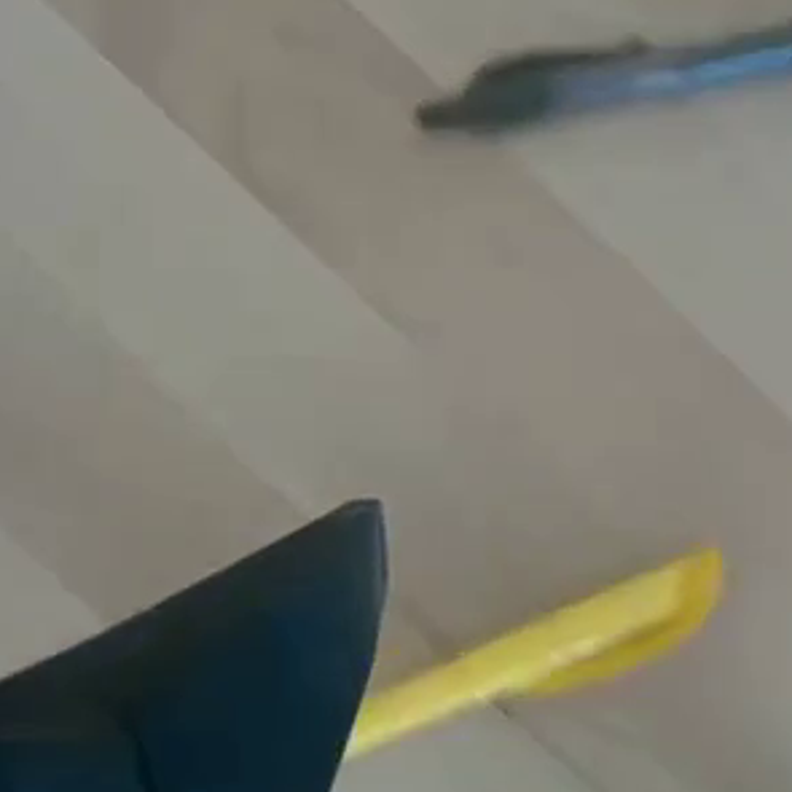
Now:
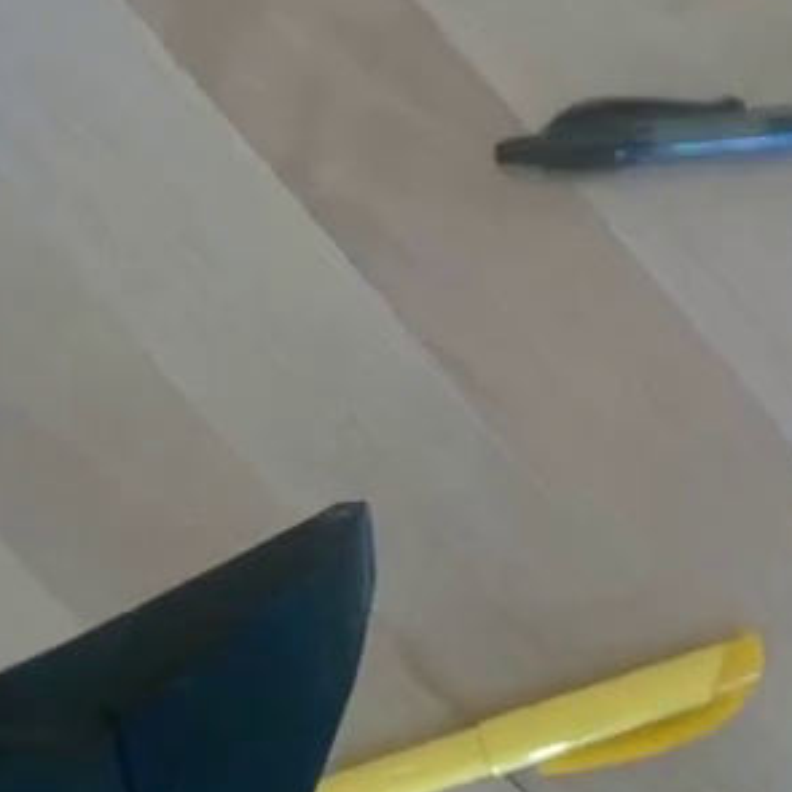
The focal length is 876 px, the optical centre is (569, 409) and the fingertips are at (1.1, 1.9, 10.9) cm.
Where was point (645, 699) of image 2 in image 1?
[612, 621]
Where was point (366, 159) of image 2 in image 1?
[295, 140]
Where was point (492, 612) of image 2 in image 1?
[464, 552]
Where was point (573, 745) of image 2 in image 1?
[551, 669]
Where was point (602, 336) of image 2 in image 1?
[541, 282]
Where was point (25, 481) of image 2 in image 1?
[21, 475]
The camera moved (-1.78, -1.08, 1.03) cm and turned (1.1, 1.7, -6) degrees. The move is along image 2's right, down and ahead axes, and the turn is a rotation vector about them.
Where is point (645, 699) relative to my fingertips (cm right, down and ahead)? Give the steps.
In image 1: (612, 621)
Lens distortion: small
Without the rotation = (612, 621) rotated by (-1.1, -1.7, 6) degrees = (563, 641)
Parallax in x = 563 - 645 = -82 px
Pixels from centre = 563 - 569 = -6 px
Depth = (focal length * move right - pixels from centre * move ahead) / parallax = (876 * (-1.78) - (-6) * 1.03) / (-82) = (-1559.28 - (-6.18)) / (-82) = -1553.1 / (-82) = 18.9 cm
Right of the camera = (x - centre x) * depth / focal length = (645 - 569) * 18.9 / 876 = 1.6 cm
Down from the camera = (y - centre y) * depth / focal length = (699 - 409) * 18.9 / 876 = 6.3 cm
Offset = (right, down, depth) - fingertips = (1.6, 6.3, 18.9) - (1.1, 1.9, 10.9) = (0.5, 4.4, 8.0) cm
Between the fingers? no
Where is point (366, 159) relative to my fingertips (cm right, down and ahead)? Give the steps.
In image 1: (295, 140)
Lens distortion: small
Without the rotation = (295, 140) rotated by (-1.1, -1.7, 6) degrees = (297, 127)
Parallax in x = 297 - 366 = -69 px
Pixels from centre = 297 - 569 = -272 px
Depth = (focal length * move right - pixels from centre * move ahead) / parallax = (876 * (-1.78) - (-272) * 1.03) / (-69) = (-1559.28 - (-280.16)) / (-69) = -1279.12 / (-69) = 18.5 cm
Right of the camera = (x - centre x) * depth / focal length = (366 - 569) * 18.5 / 876 = -4.3 cm
Down from the camera = (y - centre y) * depth / focal length = (159 - 409) * 18.5 / 876 = -5.3 cm
Offset = (right, down, depth) - fingertips = (-4.3, -5.3, 18.5) - (1.1, 1.9, 10.9) = (-5.4, -7.2, 7.6) cm
Between the fingers? no
